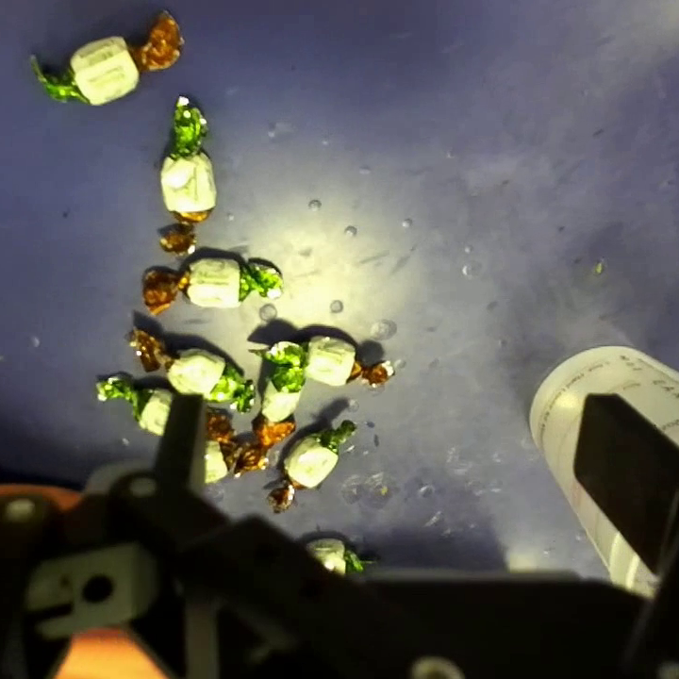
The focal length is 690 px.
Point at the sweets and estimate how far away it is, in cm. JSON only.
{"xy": [215, 284], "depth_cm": 28.0}
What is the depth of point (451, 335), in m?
0.316
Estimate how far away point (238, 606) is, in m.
0.085
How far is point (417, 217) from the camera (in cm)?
29.2
